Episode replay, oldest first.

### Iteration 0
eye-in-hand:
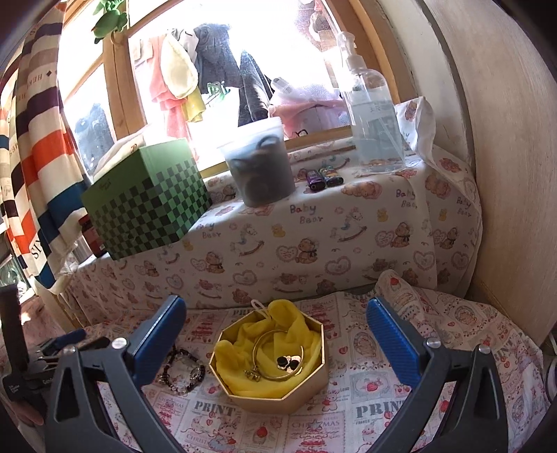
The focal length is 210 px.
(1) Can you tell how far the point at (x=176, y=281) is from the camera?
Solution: approximately 33 centimetres

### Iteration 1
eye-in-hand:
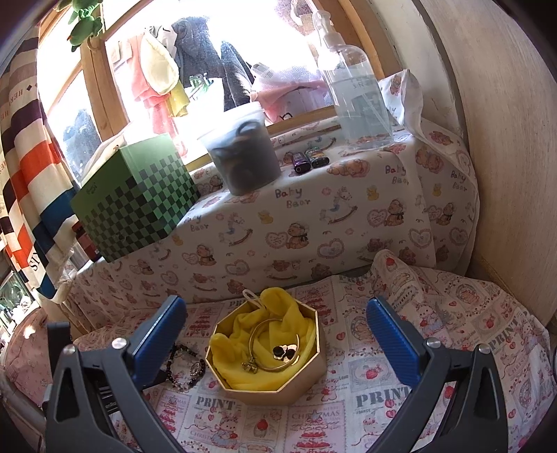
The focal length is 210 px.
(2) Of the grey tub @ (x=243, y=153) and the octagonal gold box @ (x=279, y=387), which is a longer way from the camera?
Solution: the grey tub
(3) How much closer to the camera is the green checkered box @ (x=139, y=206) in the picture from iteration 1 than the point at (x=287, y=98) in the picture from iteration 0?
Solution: 13 centimetres
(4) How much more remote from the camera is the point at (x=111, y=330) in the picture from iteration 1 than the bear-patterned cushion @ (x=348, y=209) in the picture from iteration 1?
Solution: approximately 11 centimetres
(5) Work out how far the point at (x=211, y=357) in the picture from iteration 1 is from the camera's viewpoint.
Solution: approximately 19 centimetres
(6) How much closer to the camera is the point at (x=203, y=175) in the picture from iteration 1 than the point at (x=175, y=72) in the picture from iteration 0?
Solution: 13 centimetres
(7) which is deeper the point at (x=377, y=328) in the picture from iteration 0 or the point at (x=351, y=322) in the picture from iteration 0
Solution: the point at (x=351, y=322) in the picture from iteration 0
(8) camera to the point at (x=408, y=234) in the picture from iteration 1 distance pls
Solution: approximately 25 centimetres
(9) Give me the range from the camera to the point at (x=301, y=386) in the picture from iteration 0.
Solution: approximately 15 centimetres
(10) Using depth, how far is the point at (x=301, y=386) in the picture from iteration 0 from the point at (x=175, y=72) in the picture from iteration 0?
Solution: approximately 81 centimetres
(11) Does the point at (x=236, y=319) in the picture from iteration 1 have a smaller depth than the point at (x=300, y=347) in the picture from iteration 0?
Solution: no
